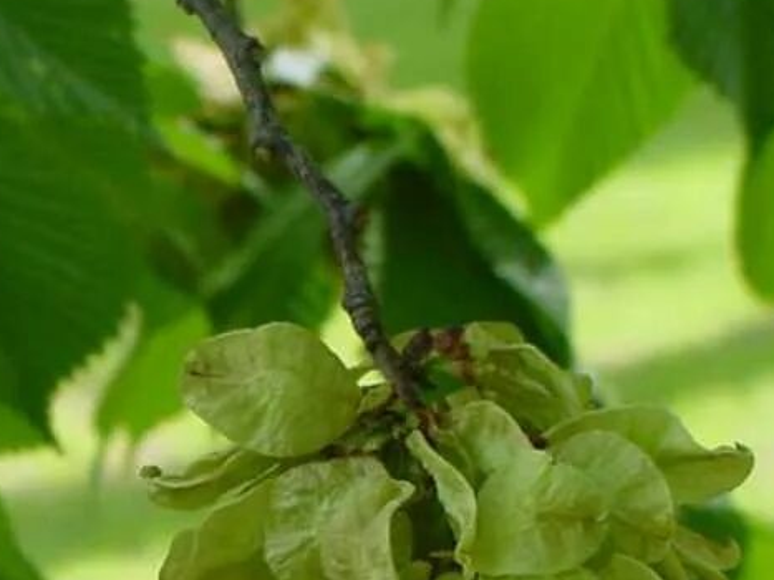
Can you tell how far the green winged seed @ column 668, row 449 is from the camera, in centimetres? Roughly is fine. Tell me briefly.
35cm from the camera.
